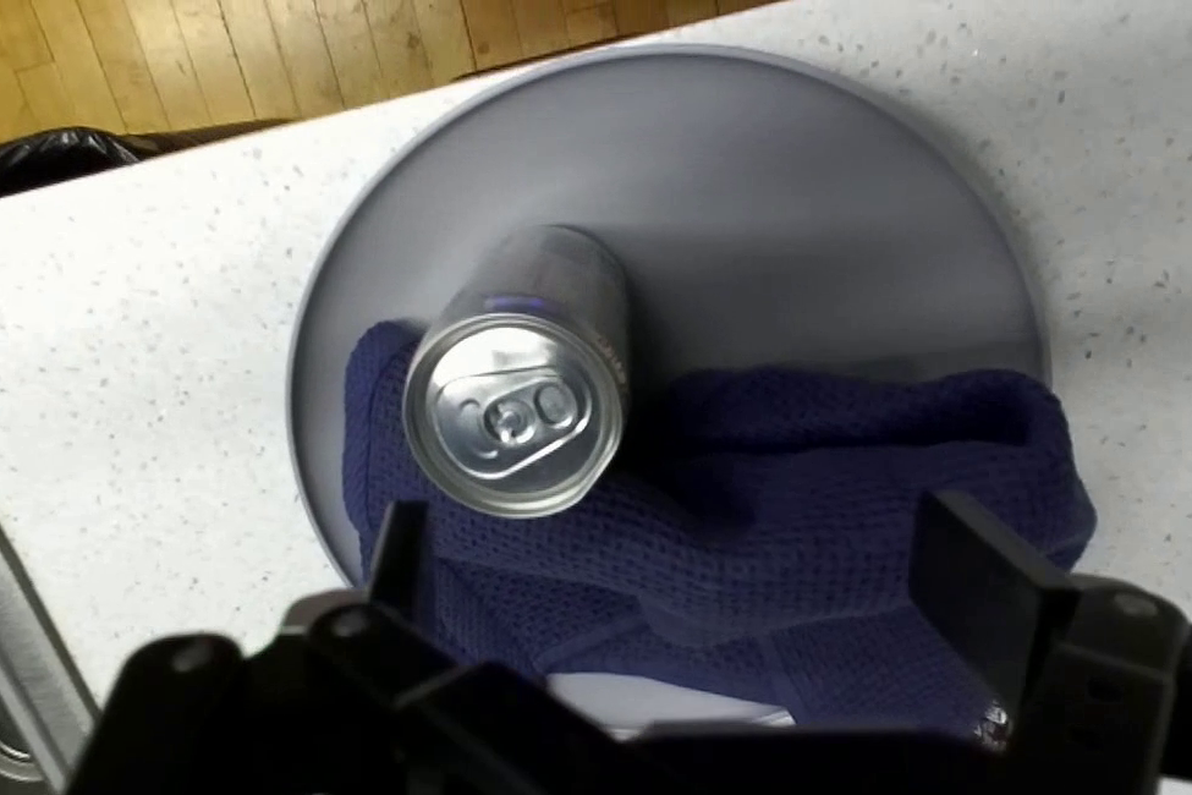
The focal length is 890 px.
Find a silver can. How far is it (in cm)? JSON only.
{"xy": [516, 387], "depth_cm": 21.5}
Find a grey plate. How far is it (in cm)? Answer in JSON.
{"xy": [805, 236], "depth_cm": 29.4}
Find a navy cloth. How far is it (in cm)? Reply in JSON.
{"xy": [712, 582], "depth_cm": 24.3}
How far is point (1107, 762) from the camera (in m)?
0.079
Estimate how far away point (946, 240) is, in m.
0.285
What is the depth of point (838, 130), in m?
0.275
